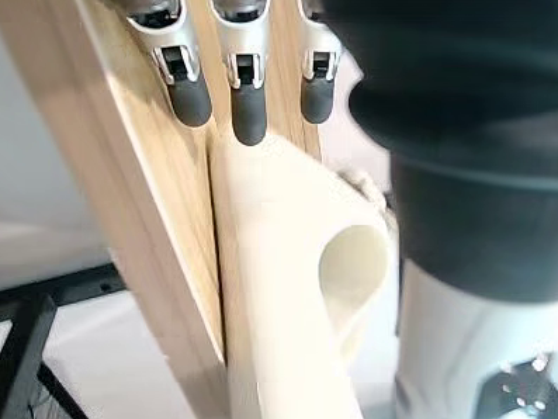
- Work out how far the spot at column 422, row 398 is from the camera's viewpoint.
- Around 0.073 meters
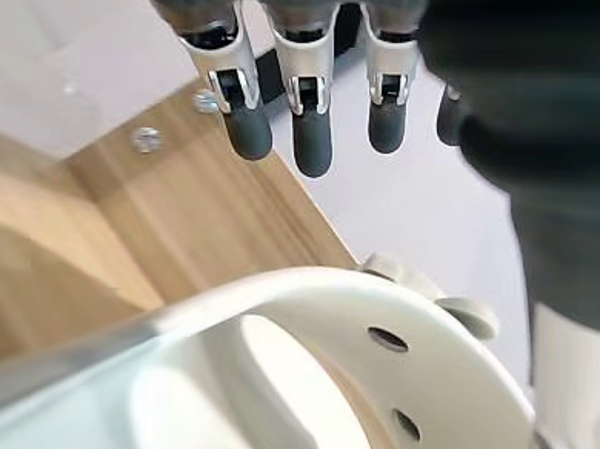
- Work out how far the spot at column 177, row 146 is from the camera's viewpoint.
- Around 0.147 meters
